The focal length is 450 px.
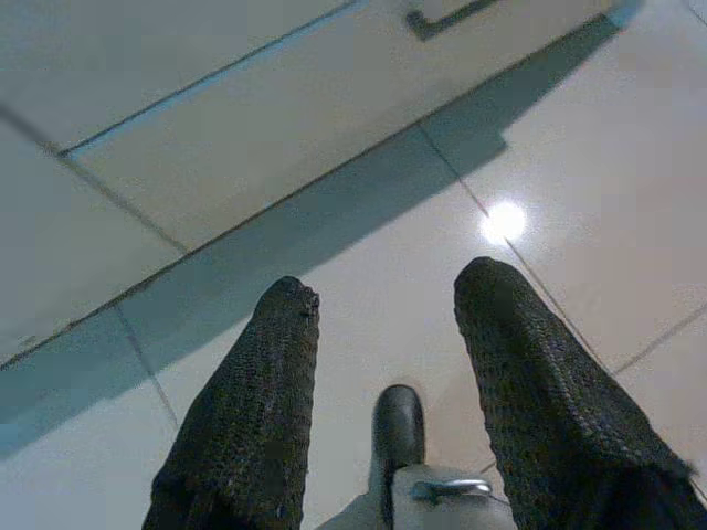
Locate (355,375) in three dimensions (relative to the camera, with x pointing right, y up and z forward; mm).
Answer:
(-3, -165, 666)

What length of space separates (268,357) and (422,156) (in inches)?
28.42

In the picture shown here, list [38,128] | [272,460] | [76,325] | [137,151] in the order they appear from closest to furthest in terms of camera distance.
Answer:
1. [272,460]
2. [38,128]
3. [137,151]
4. [76,325]

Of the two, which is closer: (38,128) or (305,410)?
(305,410)

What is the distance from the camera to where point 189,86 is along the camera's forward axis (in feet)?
1.196

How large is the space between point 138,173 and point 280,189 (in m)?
0.235

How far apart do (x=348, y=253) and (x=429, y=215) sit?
14.7 cm

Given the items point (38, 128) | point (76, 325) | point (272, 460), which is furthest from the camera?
point (76, 325)

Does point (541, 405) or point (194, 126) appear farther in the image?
point (194, 126)

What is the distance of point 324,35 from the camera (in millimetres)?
404

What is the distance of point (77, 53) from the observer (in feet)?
0.943

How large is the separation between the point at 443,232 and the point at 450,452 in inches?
12.97

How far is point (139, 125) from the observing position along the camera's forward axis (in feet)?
1.213

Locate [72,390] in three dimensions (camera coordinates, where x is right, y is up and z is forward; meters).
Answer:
(-0.404, -0.179, 0.636)

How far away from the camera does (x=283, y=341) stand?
0.249 ft

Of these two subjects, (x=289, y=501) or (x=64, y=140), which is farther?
(x=64, y=140)

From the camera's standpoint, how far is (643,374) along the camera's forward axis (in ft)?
2.259

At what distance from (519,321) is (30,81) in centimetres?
34.0

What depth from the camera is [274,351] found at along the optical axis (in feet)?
0.240

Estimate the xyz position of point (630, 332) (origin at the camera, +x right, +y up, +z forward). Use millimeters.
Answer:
(427, -107, 701)

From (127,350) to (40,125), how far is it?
41.4cm

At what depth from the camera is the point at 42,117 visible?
312mm

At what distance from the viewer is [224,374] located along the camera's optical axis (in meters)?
0.069
